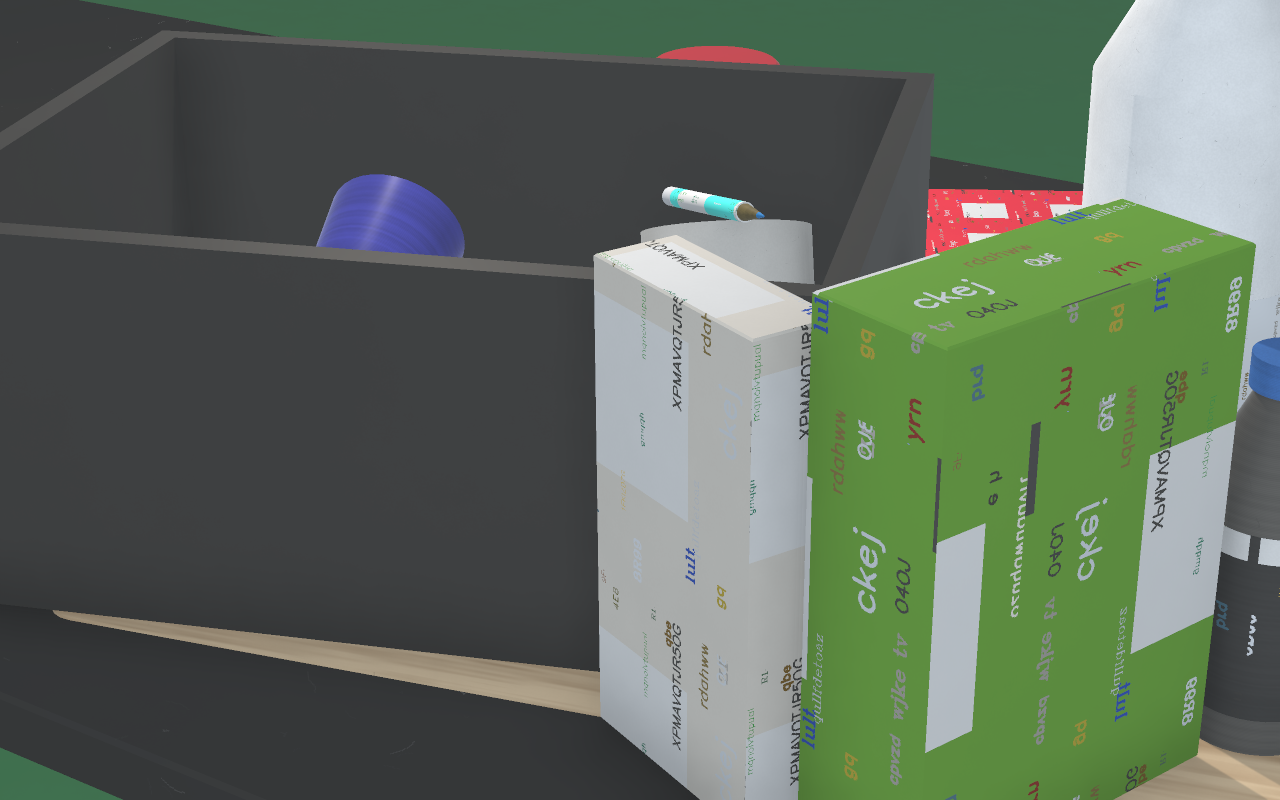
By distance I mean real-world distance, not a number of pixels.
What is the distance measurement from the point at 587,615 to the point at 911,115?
28.8 centimetres

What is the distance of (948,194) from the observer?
134.8 centimetres

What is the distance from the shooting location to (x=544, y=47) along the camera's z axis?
4413 millimetres

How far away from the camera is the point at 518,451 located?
0.874 meters

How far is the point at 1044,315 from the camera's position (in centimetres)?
70.6

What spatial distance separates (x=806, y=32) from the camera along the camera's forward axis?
4.505 meters

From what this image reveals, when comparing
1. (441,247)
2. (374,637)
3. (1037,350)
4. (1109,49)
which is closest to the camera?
(1037,350)

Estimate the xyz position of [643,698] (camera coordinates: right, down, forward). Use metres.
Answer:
(0.001, 0.112, 0.842)

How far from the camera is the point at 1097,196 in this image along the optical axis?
86.7cm

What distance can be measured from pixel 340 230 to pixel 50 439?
7.46 inches

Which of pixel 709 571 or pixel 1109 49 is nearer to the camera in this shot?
pixel 709 571

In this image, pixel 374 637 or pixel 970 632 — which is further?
pixel 374 637

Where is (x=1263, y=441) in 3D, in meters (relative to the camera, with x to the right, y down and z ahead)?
(0.225, 0.015, 0.809)

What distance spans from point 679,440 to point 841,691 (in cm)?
10.2

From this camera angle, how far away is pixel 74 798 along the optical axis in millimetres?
2072

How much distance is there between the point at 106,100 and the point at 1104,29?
12.081 ft

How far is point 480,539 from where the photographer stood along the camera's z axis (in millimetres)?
894
